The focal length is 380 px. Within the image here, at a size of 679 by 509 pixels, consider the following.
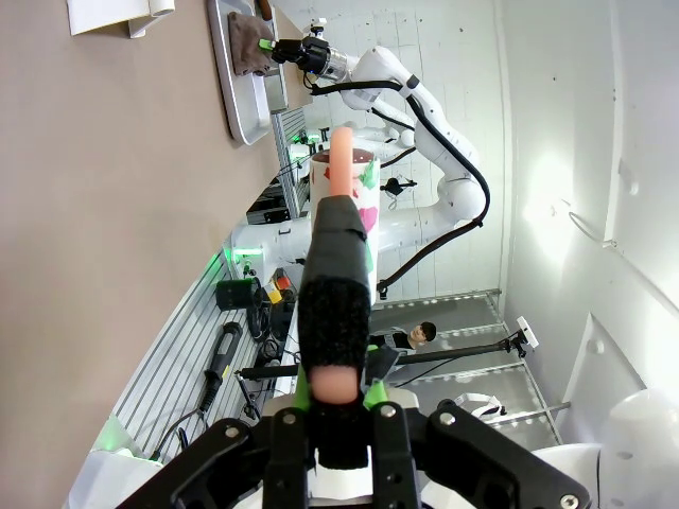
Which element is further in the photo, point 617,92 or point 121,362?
point 617,92

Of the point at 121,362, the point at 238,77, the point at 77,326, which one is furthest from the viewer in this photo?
the point at 238,77

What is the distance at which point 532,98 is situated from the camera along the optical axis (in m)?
3.106

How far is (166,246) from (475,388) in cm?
341.0

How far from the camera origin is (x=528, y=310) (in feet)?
12.522

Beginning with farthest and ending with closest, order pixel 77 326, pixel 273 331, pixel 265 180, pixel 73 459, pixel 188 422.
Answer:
pixel 273 331, pixel 265 180, pixel 188 422, pixel 77 326, pixel 73 459

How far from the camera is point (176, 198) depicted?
0.491 m

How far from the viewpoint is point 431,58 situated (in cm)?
362.2

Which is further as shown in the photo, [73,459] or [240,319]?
[240,319]

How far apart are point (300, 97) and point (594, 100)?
81.85 inches

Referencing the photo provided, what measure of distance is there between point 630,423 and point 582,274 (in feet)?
9.190

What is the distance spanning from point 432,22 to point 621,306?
10.966ft

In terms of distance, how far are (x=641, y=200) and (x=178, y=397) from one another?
2.469 meters

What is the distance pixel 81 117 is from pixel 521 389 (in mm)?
3730

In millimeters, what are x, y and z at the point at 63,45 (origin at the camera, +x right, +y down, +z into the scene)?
(-268, -216, 240)

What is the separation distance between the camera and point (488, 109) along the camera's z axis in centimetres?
381.0

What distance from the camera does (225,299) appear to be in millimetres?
957

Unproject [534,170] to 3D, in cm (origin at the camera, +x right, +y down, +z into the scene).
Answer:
(183.3, -101.5, 335.9)

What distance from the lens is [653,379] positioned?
68.38 inches

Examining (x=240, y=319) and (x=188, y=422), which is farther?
(x=240, y=319)

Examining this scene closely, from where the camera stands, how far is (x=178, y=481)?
7.8 cm

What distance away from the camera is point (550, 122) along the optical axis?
9.332 feet

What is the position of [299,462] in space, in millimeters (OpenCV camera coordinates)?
(-12, 48, 88)
